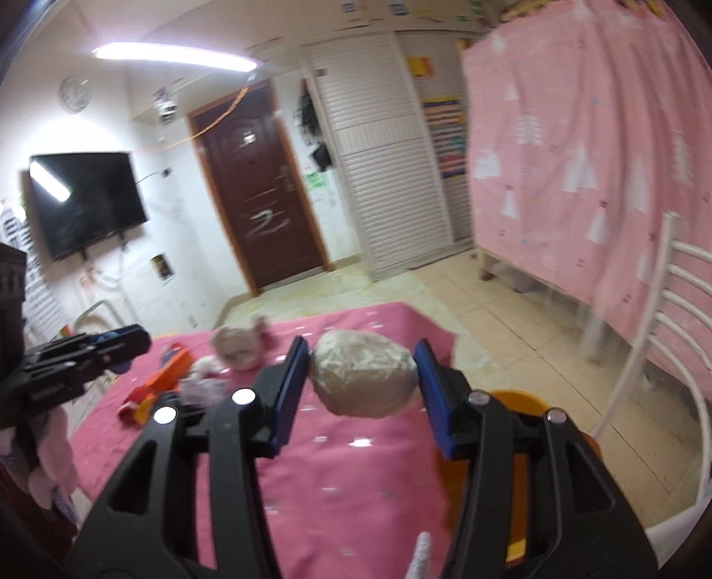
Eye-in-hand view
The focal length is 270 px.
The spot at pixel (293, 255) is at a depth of 2.69 m.
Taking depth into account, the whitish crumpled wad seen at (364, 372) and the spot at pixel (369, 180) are 2.00 m apart.
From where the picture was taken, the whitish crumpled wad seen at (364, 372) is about 0.10 m away.
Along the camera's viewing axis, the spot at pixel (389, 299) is 1.92 m out.
